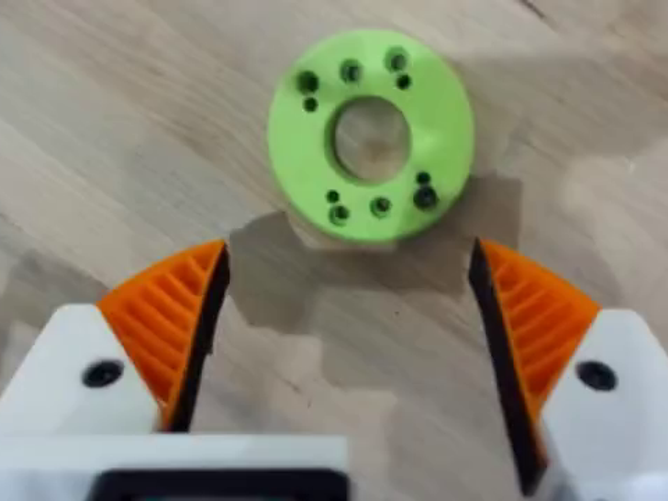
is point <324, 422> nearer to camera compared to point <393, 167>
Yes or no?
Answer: No.
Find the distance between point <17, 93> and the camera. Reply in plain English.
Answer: It's about 26.6 centimeters away.
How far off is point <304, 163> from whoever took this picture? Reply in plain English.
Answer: Looks like 22.5 centimeters.
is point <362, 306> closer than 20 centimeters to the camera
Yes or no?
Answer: No.
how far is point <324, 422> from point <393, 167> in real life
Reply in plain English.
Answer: 14.0 centimeters or so.
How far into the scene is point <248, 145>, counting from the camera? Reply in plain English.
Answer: 24.8 centimeters or so.
